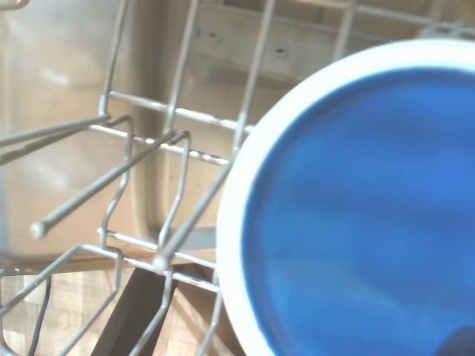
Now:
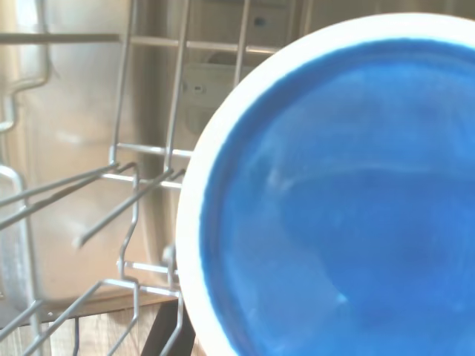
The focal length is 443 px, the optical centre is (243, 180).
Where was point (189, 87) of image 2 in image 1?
[203, 32]
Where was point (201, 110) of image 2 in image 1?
[214, 63]
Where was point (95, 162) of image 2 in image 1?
[83, 108]
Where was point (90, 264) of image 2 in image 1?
[69, 221]
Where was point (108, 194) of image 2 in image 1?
[95, 147]
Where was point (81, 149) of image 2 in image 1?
[66, 91]
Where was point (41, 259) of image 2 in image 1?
[12, 211]
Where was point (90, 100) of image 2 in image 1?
[82, 33]
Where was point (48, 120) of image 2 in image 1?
[30, 52]
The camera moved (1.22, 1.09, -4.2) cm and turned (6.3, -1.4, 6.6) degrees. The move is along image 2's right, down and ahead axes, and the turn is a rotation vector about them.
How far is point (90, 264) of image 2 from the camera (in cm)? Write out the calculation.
Match in image 1: (69, 221)
Lens distortion: small
Without the rotation = (69, 221) rotated by (-6.3, 1.4, -6.6) degrees = (87, 290)
Disparity in y = 290 − 264 = 26 px
Pixels from centre = 290 − 180 = 110 px
Depth = (focal length × move down − pixels from centre × move ahead) ÷ disparity = (443 × 1.09 − 110 × (-4.2)) ÷ 26 = (482.87 − (-462)) ÷ 26 = 944.87 ÷ 26 = 36.3 cm
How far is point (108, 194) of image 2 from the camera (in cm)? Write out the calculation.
Match in image 1: (95, 147)
Lens distortion: small
Without the rotation = (95, 147) rotated by (-6.3, 1.4, -6.6) degrees = (107, 212)
Disparity in y = 212 − 194 = 18 px
Pixels from centre = 212 − 180 = 32 px
Depth = (focal length × move down − pixels from centre × move ahead) ÷ disparity = (443 × 1.09 − 32 × (-4.2)) ÷ 18 = (482.87 − (-134.4)) ÷ 18 = 617.27 ÷ 18 = 34.3 cm
